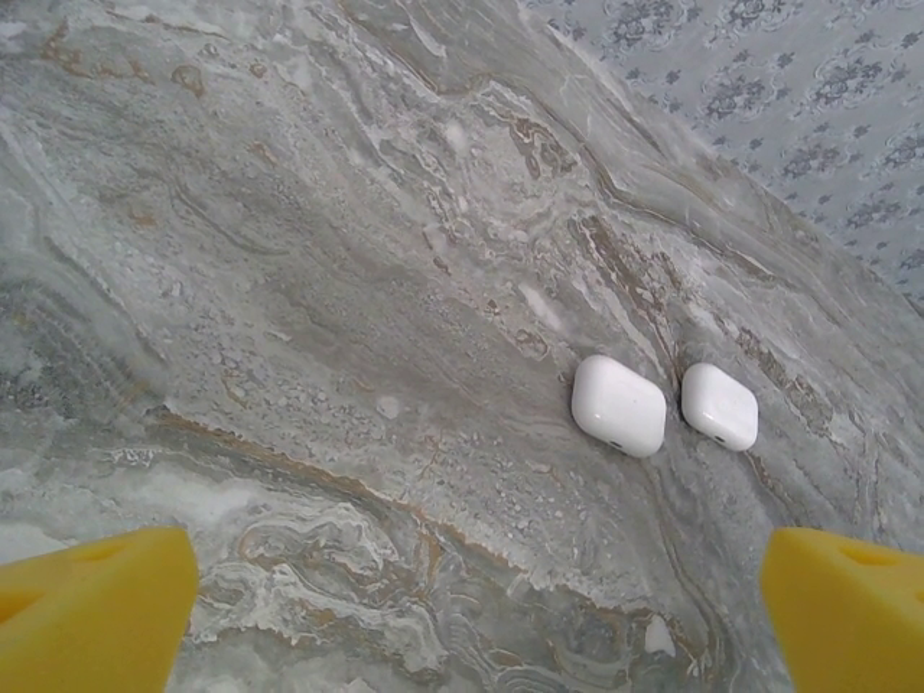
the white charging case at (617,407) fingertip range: 21.3 cm
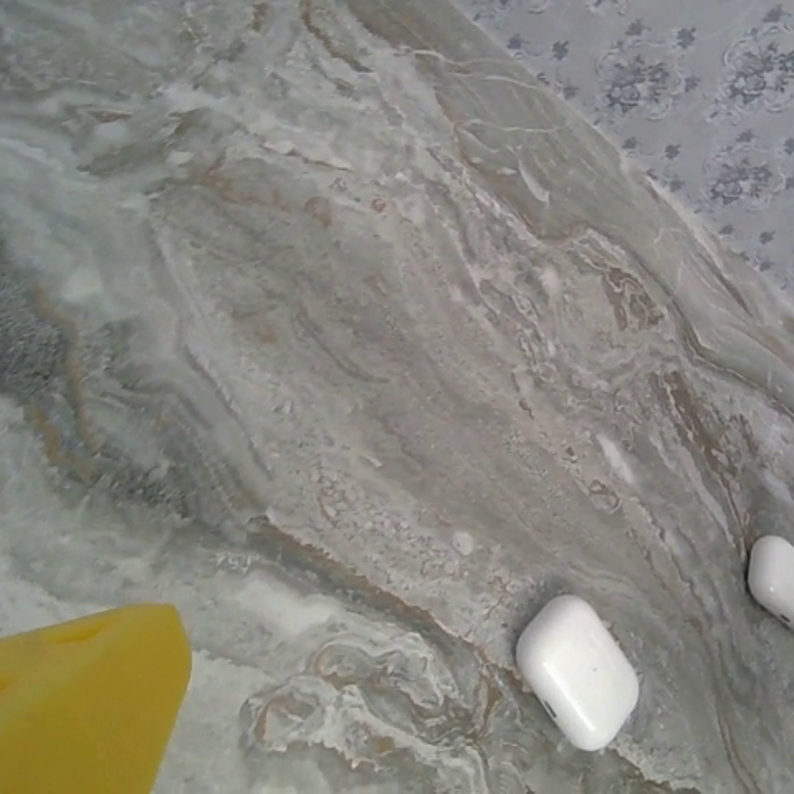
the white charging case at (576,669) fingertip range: 19.8 cm
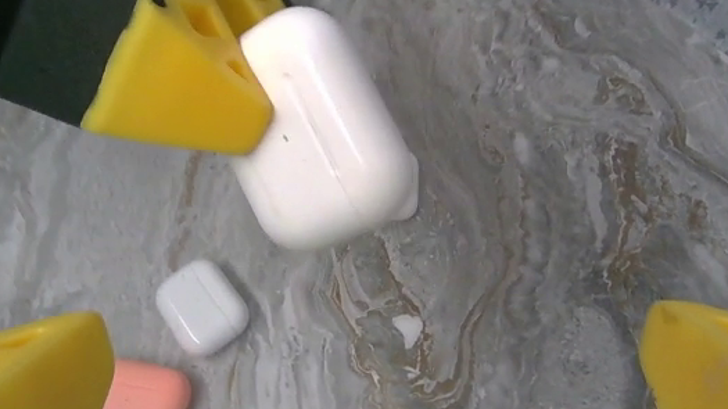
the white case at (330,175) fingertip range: 4.6 cm
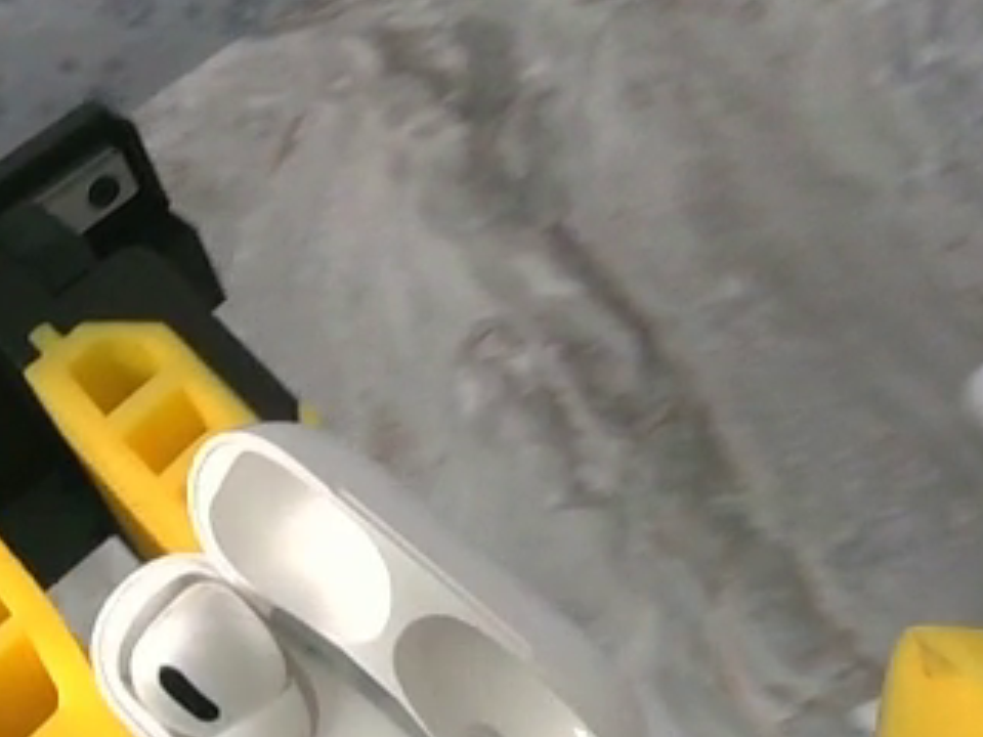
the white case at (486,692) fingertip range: 3.6 cm
